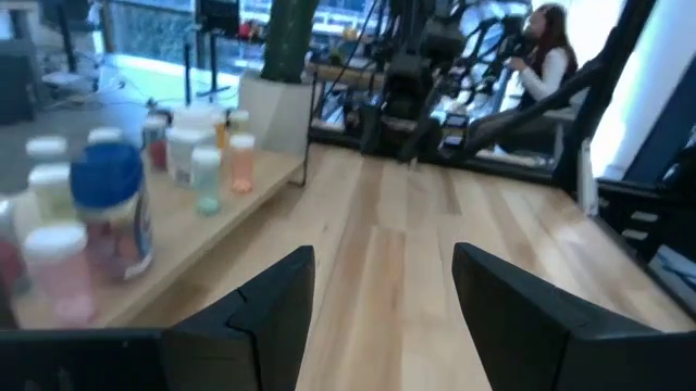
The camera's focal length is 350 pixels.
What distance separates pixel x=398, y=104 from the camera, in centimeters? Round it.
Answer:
49
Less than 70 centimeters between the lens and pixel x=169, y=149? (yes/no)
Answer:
yes
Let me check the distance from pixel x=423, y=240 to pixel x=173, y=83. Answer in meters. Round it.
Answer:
4.43
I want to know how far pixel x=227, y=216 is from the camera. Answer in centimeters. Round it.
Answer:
36
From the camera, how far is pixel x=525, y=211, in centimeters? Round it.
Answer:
59
